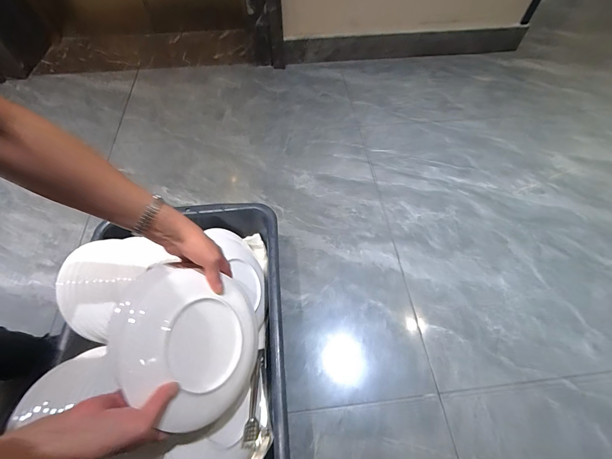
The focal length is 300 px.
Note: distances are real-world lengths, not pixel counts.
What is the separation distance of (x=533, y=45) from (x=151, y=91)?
152.9 cm

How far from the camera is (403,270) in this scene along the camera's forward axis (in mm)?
741

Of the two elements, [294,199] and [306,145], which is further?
[306,145]

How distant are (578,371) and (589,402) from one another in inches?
2.24

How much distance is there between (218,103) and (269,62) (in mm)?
304

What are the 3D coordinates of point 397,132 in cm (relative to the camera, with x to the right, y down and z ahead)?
(30.6, -32.5, 101.1)

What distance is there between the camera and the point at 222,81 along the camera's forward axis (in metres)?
1.163

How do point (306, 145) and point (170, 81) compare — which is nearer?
point (306, 145)

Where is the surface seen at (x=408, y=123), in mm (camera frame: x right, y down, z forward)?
(353, -366, 1039)

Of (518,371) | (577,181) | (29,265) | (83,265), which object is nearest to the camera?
(83,265)

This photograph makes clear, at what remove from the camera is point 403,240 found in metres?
0.784

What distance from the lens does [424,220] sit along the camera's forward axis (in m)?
0.821

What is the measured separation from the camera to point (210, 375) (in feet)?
1.304

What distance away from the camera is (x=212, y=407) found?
391 millimetres

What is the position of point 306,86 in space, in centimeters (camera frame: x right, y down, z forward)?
(0.2, -55.4, 117.0)

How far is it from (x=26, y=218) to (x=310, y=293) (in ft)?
2.593

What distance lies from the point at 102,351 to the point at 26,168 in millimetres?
356

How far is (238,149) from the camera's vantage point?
970 millimetres

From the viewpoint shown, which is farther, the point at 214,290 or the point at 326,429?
the point at 326,429

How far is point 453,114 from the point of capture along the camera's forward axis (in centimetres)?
106.4

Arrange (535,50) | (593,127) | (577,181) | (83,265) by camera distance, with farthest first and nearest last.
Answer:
(535,50) → (593,127) → (577,181) → (83,265)

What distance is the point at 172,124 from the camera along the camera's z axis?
3.455ft

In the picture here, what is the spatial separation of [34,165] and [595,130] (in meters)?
1.469
